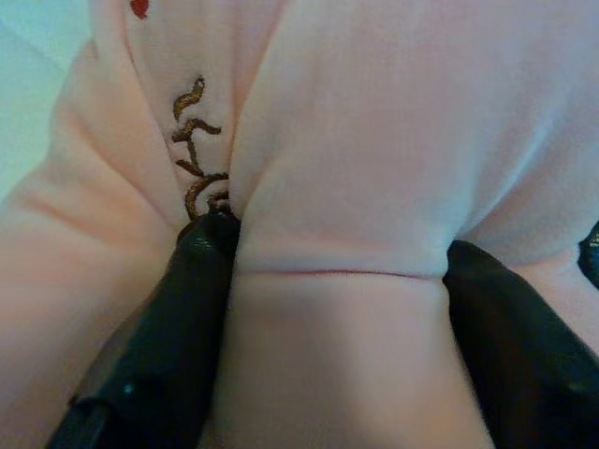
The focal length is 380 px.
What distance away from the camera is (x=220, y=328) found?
0.07 metres

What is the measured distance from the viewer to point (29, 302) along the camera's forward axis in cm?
7.6

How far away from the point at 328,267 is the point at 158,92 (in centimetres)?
5.6

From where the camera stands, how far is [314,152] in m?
0.07

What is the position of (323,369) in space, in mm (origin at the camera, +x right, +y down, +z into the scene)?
(3, 24, 63)

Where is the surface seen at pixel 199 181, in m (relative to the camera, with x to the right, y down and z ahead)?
(-0.025, -0.010, 0.091)

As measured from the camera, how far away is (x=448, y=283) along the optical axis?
2.91 inches

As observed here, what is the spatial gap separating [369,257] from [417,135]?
0.077ft

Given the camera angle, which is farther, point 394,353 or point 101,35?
point 101,35

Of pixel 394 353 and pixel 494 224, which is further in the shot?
pixel 494 224

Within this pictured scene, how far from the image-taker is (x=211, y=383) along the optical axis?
2.64 inches

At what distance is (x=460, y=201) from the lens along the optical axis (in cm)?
7.3

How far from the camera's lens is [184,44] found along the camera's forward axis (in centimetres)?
7.9

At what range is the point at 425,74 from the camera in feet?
0.22

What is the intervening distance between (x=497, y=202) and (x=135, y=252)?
8.2cm

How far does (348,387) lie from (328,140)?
0.138 feet

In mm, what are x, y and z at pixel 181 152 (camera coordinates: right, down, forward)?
(-29, -17, 89)

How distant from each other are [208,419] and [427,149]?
62mm

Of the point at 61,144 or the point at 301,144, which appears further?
the point at 61,144

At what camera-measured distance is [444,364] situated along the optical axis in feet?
0.22

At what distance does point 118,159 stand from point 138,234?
18 mm
